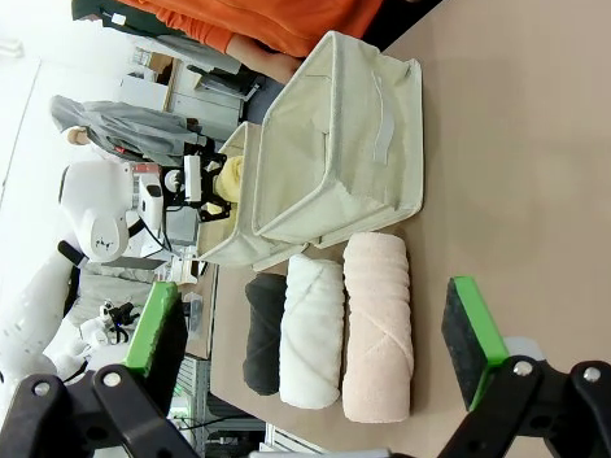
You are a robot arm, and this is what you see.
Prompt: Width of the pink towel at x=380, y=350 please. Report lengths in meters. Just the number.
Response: 0.068

